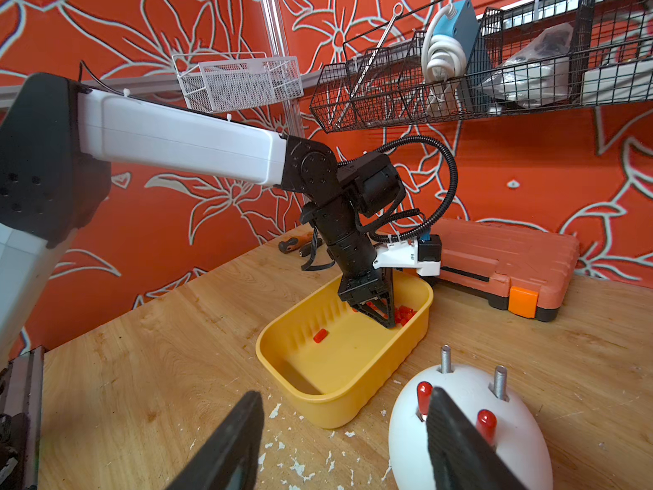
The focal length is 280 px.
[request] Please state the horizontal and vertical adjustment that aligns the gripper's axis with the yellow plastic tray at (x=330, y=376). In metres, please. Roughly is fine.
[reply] 0.02 metres left / 0.24 metres down
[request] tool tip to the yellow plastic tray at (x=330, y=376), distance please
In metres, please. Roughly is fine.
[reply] 0.32 metres
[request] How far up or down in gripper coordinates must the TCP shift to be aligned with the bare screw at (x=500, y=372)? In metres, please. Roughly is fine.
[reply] 0.08 metres down
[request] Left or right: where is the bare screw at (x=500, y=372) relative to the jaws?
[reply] Right
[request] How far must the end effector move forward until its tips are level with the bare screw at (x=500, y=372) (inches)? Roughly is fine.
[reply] 3 inches
